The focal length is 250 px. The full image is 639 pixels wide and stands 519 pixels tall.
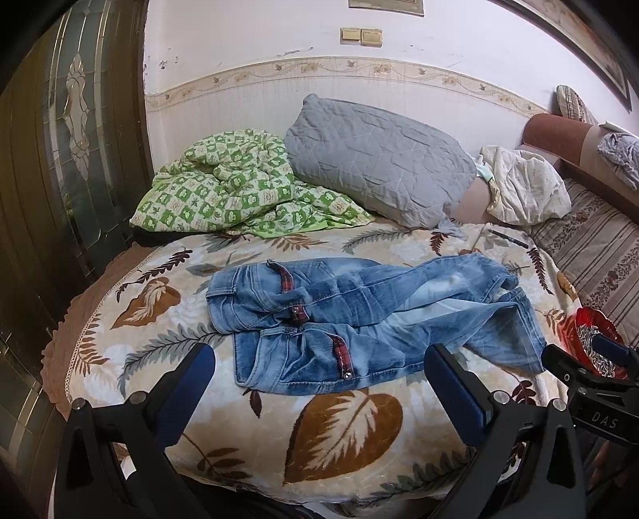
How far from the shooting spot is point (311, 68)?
2.462 ft

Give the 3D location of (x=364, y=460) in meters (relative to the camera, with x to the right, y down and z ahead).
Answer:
(0.051, 0.202, 0.206)

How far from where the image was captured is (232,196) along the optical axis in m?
0.60

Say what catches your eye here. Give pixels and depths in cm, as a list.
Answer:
- blanket (339, 431): 23.4 cm

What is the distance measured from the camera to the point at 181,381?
0.08 meters

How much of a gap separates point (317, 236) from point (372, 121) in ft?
1.41

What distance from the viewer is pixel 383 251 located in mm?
557

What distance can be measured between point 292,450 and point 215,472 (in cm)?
9.3

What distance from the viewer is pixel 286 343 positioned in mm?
315

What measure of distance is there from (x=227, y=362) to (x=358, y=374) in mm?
172

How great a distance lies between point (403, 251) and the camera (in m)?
0.56

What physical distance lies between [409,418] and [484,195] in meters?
0.80

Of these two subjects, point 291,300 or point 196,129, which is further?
point 196,129

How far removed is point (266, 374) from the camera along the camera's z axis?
0.26 metres

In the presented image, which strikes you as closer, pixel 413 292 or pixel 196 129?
pixel 413 292

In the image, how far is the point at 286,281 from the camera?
1.205ft

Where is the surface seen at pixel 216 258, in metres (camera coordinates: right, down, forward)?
(-0.219, -0.034, 0.501)

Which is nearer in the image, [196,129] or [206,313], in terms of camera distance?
[206,313]
